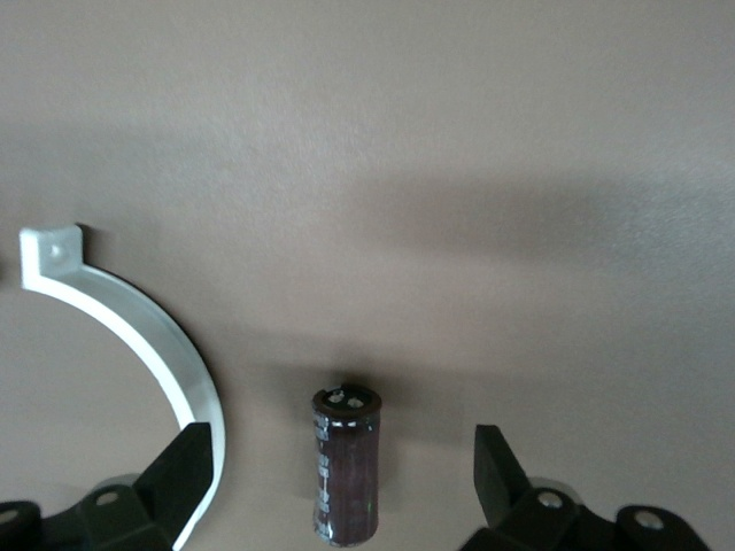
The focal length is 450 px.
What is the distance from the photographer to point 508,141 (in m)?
0.17

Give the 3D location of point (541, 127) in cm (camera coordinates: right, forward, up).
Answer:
(6.6, 17.1, 5.9)

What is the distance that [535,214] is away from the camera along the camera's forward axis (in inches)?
6.97

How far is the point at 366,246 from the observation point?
0.616ft

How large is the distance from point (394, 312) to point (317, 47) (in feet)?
0.37

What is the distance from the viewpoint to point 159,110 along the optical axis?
187 millimetres

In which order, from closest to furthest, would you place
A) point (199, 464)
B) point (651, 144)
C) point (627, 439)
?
point (199, 464)
point (651, 144)
point (627, 439)

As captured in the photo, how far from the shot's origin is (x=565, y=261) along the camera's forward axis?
0.18 meters

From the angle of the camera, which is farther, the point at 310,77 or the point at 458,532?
the point at 458,532

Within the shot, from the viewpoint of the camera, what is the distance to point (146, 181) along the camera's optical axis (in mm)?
193

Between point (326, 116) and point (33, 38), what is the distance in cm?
12.9

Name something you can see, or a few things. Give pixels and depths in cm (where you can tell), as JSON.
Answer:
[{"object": "white ring clamp", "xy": [128, 333]}, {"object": "dark cylindrical capacitor", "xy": [346, 463], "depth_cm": 17.9}]

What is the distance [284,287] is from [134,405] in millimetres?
99

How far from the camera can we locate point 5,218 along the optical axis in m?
0.20

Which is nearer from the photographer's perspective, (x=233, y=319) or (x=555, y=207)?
(x=555, y=207)

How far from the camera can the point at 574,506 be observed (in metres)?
0.10

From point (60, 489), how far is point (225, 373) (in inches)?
4.69

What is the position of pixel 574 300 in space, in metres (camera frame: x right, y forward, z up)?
(0.084, 0.182, -0.008)
